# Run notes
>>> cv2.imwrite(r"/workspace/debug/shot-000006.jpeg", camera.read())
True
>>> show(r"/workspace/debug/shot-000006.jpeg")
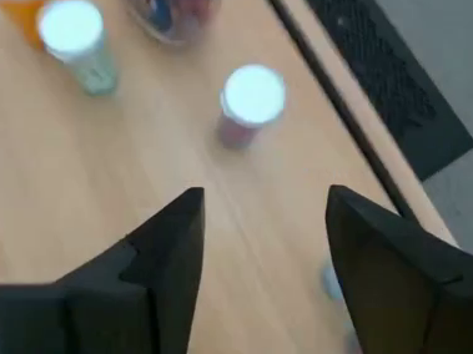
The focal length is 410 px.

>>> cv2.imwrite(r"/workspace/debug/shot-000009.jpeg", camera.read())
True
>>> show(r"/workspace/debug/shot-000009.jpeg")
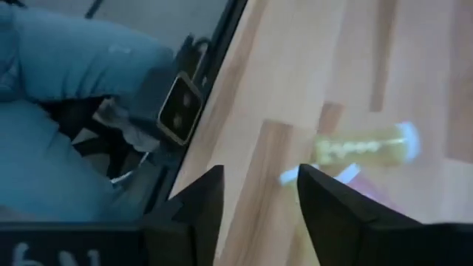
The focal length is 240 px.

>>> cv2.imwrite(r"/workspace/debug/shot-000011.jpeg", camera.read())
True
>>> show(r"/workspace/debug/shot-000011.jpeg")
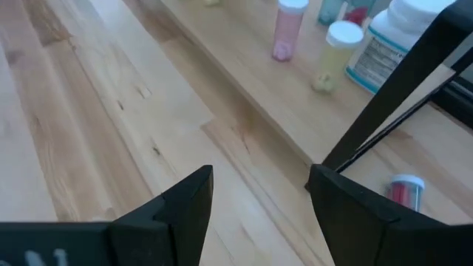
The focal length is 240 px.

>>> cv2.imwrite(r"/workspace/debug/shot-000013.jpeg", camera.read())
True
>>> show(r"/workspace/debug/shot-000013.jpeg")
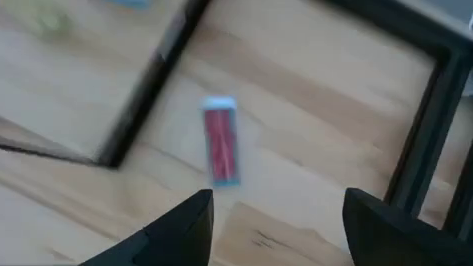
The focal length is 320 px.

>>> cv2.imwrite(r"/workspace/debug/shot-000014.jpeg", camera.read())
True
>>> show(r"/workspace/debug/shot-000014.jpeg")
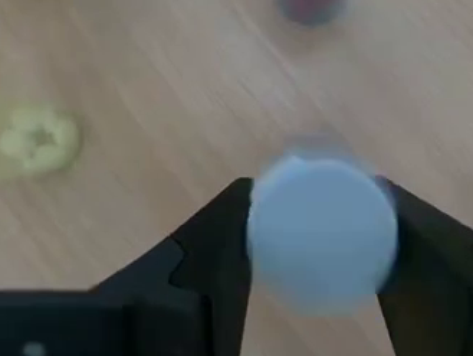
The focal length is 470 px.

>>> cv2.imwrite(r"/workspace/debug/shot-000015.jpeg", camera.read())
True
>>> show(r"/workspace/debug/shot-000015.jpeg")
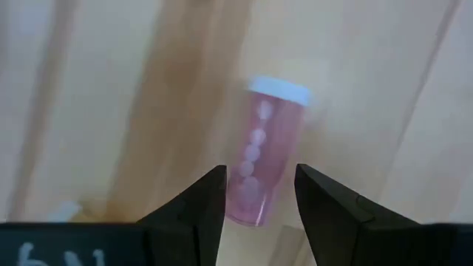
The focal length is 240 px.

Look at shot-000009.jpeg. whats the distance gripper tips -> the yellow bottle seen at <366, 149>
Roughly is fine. 11cm
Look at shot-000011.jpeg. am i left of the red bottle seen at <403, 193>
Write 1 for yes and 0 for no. 1
